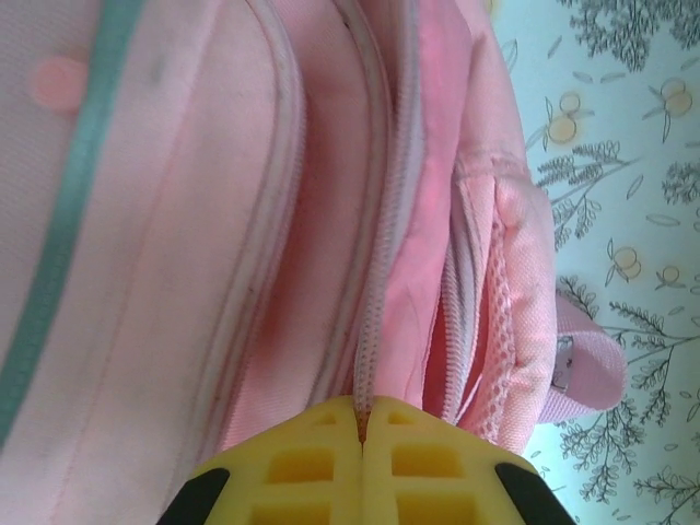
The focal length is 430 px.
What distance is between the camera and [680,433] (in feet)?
0.600

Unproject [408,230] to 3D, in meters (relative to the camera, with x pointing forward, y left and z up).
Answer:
(0.097, -0.012, 0.007)

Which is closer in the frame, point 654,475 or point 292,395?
point 292,395

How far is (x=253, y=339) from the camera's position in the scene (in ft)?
0.367

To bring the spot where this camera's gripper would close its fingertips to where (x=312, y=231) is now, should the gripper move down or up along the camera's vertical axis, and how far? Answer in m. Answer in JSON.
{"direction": "up", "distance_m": 0.043}

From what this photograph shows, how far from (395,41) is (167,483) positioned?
0.127m

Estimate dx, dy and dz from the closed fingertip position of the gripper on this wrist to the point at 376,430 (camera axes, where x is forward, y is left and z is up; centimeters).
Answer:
(-1.9, -0.2, 0.5)

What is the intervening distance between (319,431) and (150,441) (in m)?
0.062

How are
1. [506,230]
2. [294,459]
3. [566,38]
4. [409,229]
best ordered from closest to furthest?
[294,459] < [409,229] < [506,230] < [566,38]

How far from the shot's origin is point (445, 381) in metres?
0.113

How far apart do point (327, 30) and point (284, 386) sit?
95 millimetres

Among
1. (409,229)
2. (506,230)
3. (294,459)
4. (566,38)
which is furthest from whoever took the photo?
(566,38)

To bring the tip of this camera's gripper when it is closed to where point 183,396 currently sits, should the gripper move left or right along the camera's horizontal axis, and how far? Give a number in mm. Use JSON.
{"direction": "left", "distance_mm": 46}

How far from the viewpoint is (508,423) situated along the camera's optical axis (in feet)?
0.386

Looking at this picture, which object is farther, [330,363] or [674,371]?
[674,371]

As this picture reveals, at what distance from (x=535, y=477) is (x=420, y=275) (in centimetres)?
5.0

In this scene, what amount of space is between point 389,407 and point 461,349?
3.7cm

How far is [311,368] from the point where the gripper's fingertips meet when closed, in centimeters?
1.8

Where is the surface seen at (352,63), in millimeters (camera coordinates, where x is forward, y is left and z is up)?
(111, 0, 52)

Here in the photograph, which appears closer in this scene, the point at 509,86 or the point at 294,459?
the point at 294,459

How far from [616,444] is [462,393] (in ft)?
0.391

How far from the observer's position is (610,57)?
17.2 centimetres

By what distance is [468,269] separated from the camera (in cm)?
11.4

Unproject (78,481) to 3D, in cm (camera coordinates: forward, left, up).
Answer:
(11.2, 7.3, -5.8)

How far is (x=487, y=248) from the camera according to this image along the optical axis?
0.380 feet

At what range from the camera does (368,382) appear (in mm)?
85

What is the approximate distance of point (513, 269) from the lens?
119 mm
